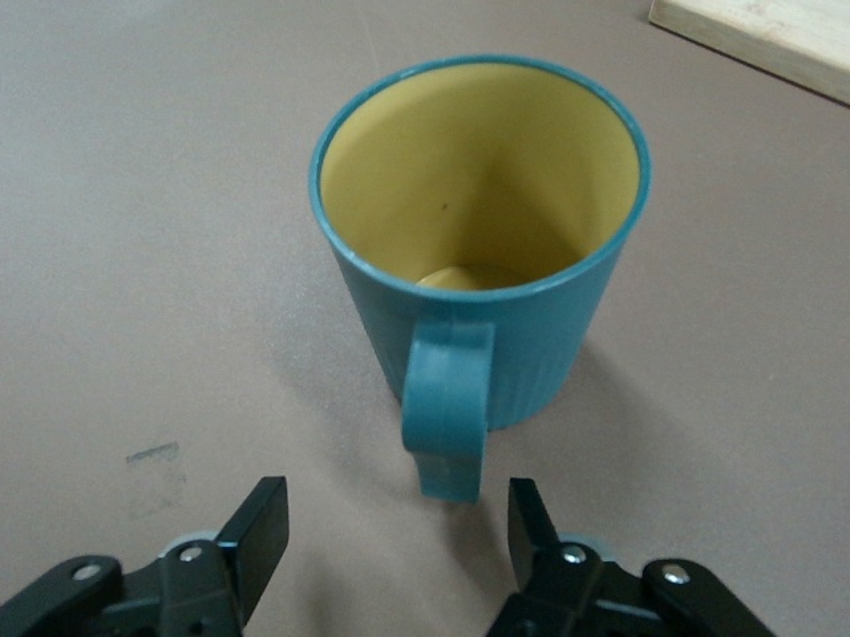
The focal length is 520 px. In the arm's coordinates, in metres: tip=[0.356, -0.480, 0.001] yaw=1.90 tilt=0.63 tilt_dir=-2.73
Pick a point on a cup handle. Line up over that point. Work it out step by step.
Cup handle: at (449, 412)
Where the gripper would land: (401, 525)
Gap right in the image ~ 0.020 m
Gap up in the image ~ 0.009 m
Image right, in the arm's axes = (cos(yaw), sin(yaw)) = (cos(1.90), sin(1.90)) = (-0.323, 0.946)
Image up, in the arm's axes = (-sin(yaw), cos(yaw)) = (-0.946, -0.323)
Move = gap right * image right + gap up * image up = 0.020 * (-0.323, 0.946) + 0.009 * (-0.946, -0.323) = (-0.015, 0.016) m
New position = tip + move = (0.356, -0.480) + (-0.015, 0.016) = (0.341, -0.464) m
Length of the move = sqrt((-0.015)**2 + 0.016**2) = 0.022 m
Lined up before the move (within 0.02 m)? 0.022 >= 0.02, so no
